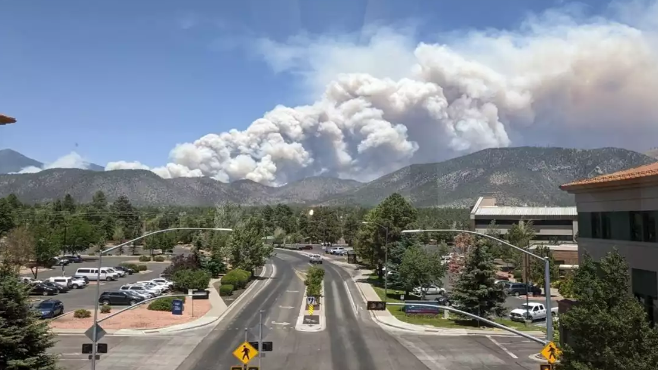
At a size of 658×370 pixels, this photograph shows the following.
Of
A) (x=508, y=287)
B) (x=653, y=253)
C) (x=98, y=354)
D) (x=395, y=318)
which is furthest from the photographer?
(x=508, y=287)

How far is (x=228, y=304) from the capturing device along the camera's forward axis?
187ft

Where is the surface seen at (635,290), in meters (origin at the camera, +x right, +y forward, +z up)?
(13.06, 21.30, -4.49)

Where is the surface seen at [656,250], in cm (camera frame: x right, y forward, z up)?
(1314, 2006, -265)

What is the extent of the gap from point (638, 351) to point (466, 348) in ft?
71.5

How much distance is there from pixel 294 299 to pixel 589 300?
46.7m

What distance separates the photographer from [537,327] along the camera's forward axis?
47.0 meters

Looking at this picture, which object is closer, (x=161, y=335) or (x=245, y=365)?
(x=245, y=365)

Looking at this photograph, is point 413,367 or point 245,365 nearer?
point 245,365

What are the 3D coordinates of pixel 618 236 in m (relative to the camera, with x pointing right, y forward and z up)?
(13.25, 22.93, -2.36)

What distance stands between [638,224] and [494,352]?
18.4 m

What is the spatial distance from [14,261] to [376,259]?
4884 centimetres

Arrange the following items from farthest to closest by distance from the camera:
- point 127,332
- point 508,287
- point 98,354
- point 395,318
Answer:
point 508,287 > point 395,318 > point 127,332 > point 98,354

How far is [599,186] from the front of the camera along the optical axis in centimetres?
2404

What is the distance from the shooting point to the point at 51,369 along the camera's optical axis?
2046 cm

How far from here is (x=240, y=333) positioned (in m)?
42.2

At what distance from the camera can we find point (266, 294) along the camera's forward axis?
6519 cm

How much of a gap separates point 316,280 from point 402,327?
16563 millimetres

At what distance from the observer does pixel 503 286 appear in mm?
49524

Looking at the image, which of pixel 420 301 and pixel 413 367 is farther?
pixel 420 301

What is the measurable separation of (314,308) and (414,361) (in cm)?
2399

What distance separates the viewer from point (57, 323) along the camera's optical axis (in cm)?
4472

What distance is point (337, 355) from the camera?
3467 centimetres
